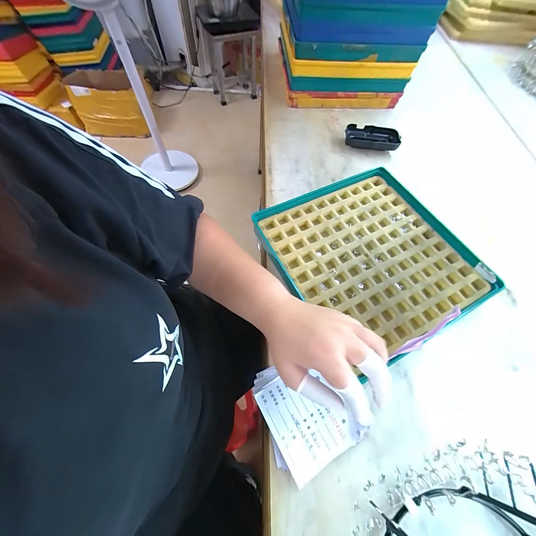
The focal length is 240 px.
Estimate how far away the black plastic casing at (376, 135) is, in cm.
50.3
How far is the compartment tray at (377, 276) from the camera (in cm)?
36.7
